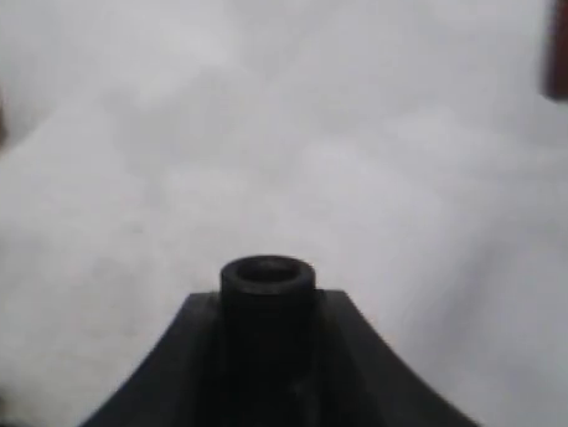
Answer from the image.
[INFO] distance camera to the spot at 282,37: 40.4 cm
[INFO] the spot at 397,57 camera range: 41.3 cm
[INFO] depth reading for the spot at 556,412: 31.5 cm
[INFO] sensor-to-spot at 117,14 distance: 38.7 cm
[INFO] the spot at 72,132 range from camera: 33.9 cm
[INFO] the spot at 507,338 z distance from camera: 33.0 cm
